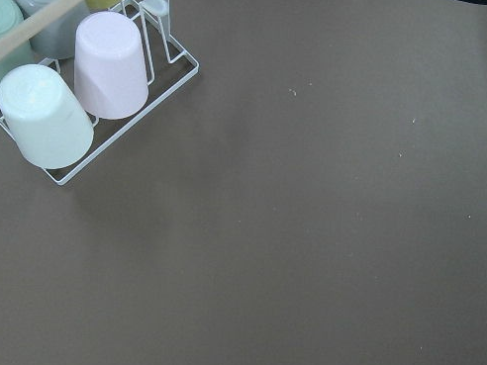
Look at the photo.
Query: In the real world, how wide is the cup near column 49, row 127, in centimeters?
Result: About 6.5 cm, judging by the image.
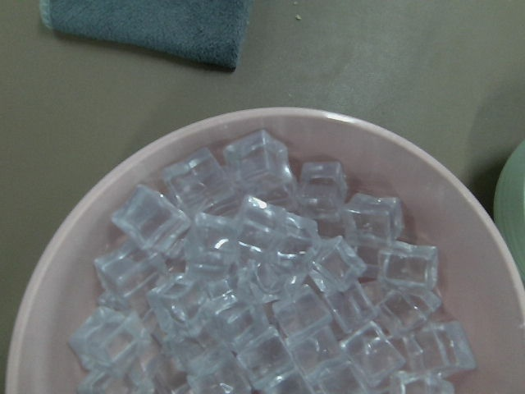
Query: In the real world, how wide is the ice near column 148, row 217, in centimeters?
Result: About 3.0 cm, judging by the image.
